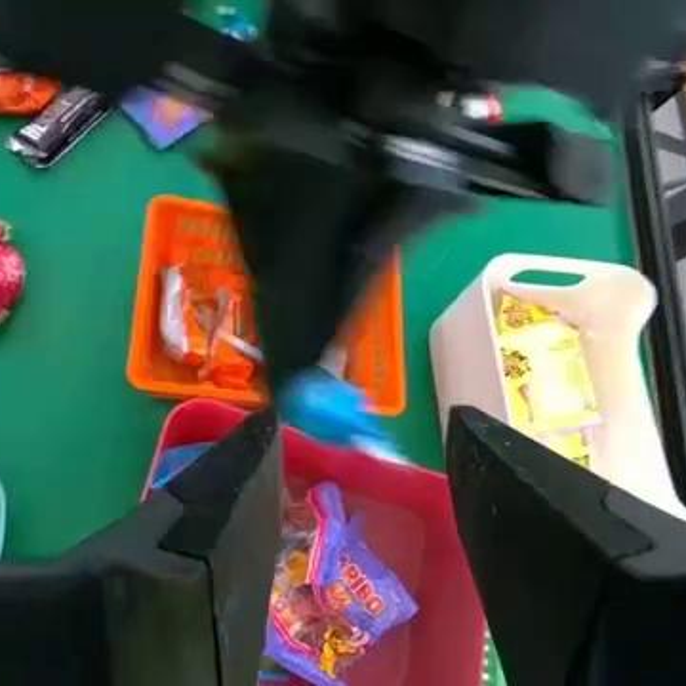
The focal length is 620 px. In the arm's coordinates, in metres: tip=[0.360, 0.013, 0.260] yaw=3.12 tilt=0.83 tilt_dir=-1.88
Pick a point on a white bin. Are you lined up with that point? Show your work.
White bin: at (606, 303)
Spot straight below the gripper: (180, 564)
Error right in the image ≈ 0.268 m
Error up in the image ≈ 0.172 m
Image right, in the arm's axes = (cos(yaw), sin(yaw)) = (cos(3.12), sin(3.12)) = (-1.000, 0.022)
Image up, in the arm's axes = (-sin(yaw), cos(yaw)) = (-0.022, -1.000)
Move = error right × image right + error up × image up = 0.268 × (-1.000, 0.022) + 0.172 × (-0.022, -1.000) = (-0.272, -0.166) m
Target = tip + move = (0.360, 0.013) + (-0.272, -0.166) = (0.088, -0.153) m
Length of the move = √((-0.272)² + (-0.166)²) = 0.319 m
Lined up (within 0.02 m)? 0.319 ≥ 0.02, so no
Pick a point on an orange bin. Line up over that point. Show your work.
Orange bin: at (183, 220)
Spot straight below the gripper: (180, 564)
Error right in the image ≈ -0.020 m
Error up in the image ≈ 0.183 m
Image right, in the arm's axes = (cos(yaw), sin(yaw)) = (cos(3.12), sin(3.12)) = (-1.000, 0.022)
Image up, in the arm's axes = (-sin(yaw), cos(yaw)) = (-0.022, -1.000)
Move = error right × image right + error up × image up = -0.020 × (-1.000, 0.022) + 0.183 × (-0.022, -1.000) = (0.016, -0.183) m
Target = tip + move = (0.360, 0.013) + (0.016, -0.183) = (0.376, -0.170) m
Length of the move = √(0.016² + (-0.183)²) = 0.184 m
Lined up already (within 0.02 m)? 0.184 ≥ 0.02, so no
